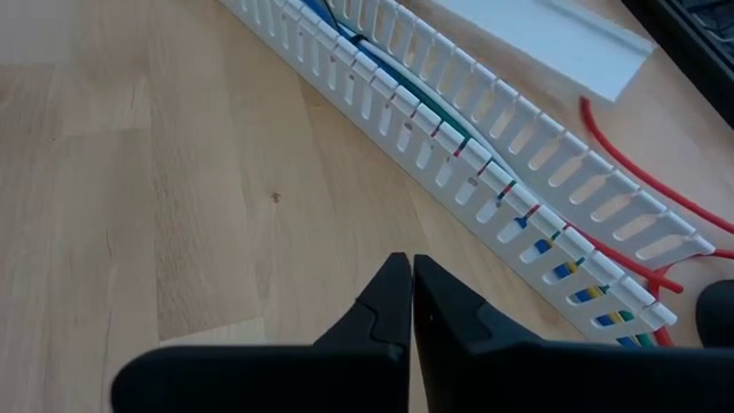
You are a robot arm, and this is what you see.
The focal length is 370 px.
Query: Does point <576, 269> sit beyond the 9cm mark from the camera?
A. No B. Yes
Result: B
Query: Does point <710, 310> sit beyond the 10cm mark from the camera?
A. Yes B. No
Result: A
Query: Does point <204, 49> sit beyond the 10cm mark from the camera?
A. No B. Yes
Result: B
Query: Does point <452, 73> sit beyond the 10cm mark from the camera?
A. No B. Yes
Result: B
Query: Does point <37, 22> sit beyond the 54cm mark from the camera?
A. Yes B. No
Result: B
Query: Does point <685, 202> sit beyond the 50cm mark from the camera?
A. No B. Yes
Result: A
